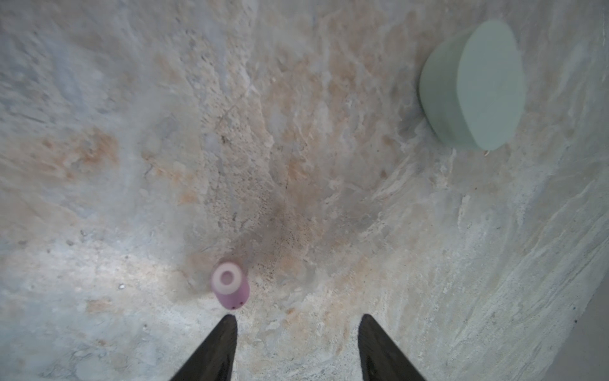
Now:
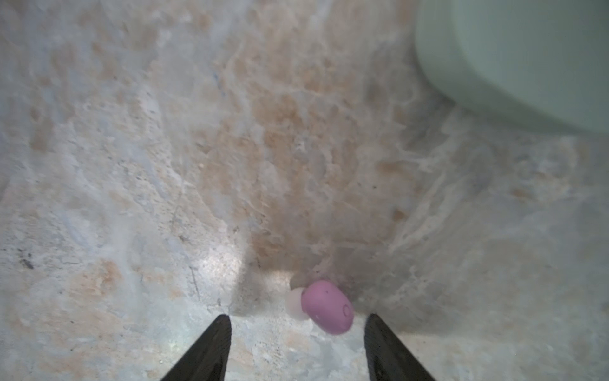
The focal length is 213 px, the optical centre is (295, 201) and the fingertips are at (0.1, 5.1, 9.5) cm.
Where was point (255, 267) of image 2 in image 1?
[282, 188]
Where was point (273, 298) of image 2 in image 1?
[286, 220]
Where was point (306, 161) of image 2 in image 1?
[348, 115]
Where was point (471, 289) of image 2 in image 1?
[401, 233]
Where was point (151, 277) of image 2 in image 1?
[163, 171]
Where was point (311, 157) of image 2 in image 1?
[352, 114]
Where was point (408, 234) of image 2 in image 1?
[384, 188]
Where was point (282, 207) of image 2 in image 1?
[321, 142]
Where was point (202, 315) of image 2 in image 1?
[209, 228]
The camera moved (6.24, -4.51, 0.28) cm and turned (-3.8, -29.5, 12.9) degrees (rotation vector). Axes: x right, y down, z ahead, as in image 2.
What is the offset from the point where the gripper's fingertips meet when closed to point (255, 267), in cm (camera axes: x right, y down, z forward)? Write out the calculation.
In image 1: (282, 188)
Lens distortion: small
With the camera's turn undone = (282, 188) rotated by (3.8, 29.5, -12.9) degrees = (393, 161)
Parallax in x = 393 − 255 = 138 px
Pixels from centre = 393 − 295 = 98 px
Depth = (focal length × move right − pixels from centre × move ahead) / parallax = (213 × 6.24 − 98 × 0.28) / 138 = (1329.12 − 27.44) / 138 = 1301.68 / 138 = 9.4 cm
Right of the camera ≈ -1.7 cm
Down from the camera ≈ 2.7 cm
Offset = (right, down, depth) − fingertips = (-1.7, 2.7, 9.4) − (0.1, 5.1, 9.5) = (-1.8, -2.4, -0.1) cm
Between the fingers? no
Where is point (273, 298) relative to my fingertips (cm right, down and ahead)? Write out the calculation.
In image 1: (286, 220)
Lens distortion: small
With the camera's turn undone = (286, 220) rotated by (3.8, 29.5, -12.9) degrees = (406, 195)
Parallax in x = 406 − 273 = 133 px
Pixels from centre = 406 − 295 = 111 px
Depth = (focal length × move right − pixels from centre × move ahead) / parallax = (213 × 6.24 − 111 × 0.28) / 133 = (1329.12 − 31.08) / 133 = 1298.04 / 133 = 9.8 cm
Right of the camera ≈ -1.0 cm
Down from the camera ≈ 4.1 cm
Offset = (right, down, depth) − fingertips = (-1.0, 4.1, 9.8) − (0.1, 5.1, 9.5) = (-1.1, -1.0, 0.3) cm
Between the fingers? maybe
